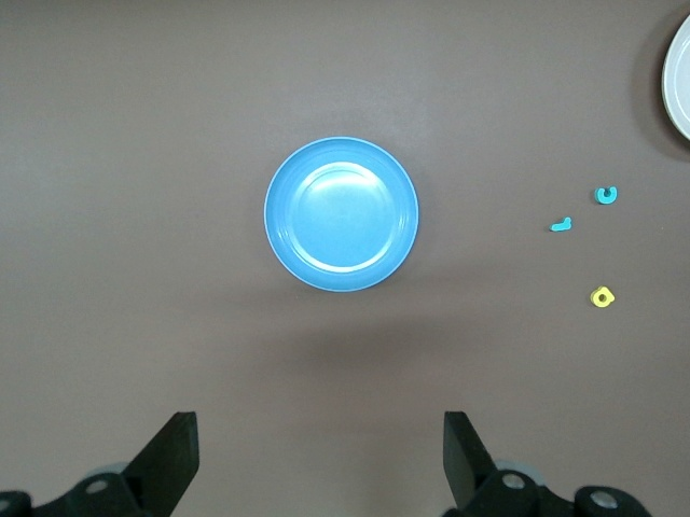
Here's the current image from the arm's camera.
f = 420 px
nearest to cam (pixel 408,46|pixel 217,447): pixel 408,46
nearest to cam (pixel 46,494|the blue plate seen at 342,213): the blue plate seen at 342,213
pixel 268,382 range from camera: 60 cm
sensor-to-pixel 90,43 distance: 54 cm
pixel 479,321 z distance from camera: 57 cm
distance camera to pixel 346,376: 59 cm
